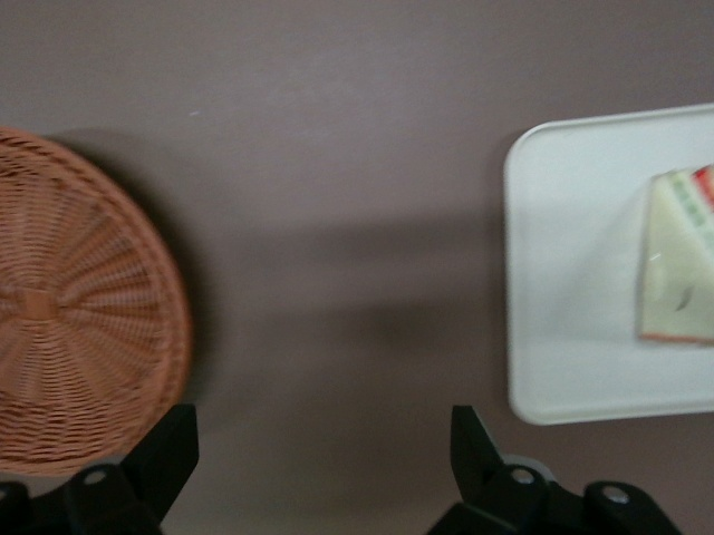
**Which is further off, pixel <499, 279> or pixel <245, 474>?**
Pixel <245, 474>.

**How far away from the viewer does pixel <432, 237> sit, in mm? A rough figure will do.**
363 millimetres.

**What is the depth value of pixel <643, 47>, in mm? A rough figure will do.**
321 millimetres.

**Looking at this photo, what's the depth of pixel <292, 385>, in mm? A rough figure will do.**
401 millimetres.

